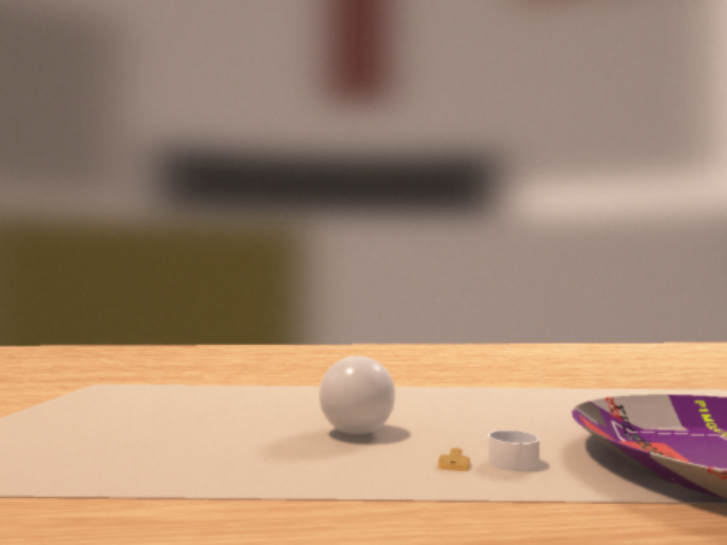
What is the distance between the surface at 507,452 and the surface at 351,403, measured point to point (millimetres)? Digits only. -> 108
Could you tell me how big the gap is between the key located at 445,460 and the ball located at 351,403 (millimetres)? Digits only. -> 53
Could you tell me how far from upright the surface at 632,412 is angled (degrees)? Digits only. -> 54
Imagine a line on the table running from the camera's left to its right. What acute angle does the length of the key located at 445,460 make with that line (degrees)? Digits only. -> 77
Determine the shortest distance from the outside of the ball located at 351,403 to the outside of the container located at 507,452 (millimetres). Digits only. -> 74
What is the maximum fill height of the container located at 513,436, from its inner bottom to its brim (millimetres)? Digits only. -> 12
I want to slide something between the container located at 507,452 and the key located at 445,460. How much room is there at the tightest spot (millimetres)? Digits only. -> 12
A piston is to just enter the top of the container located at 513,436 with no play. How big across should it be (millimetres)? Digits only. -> 29
